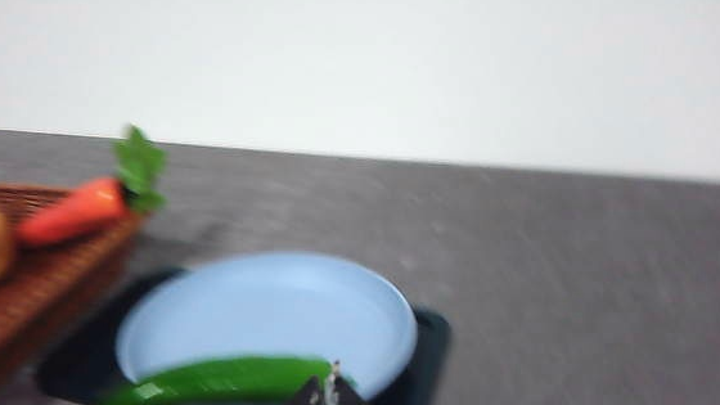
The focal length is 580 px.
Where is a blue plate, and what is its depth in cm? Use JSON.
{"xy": [298, 304], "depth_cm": 46.1}
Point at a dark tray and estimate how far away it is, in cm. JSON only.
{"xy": [79, 372], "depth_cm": 40.6}
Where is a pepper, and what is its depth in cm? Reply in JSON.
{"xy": [244, 378], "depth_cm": 33.4}
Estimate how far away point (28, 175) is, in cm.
74.0
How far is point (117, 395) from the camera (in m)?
0.324
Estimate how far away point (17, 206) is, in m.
0.532
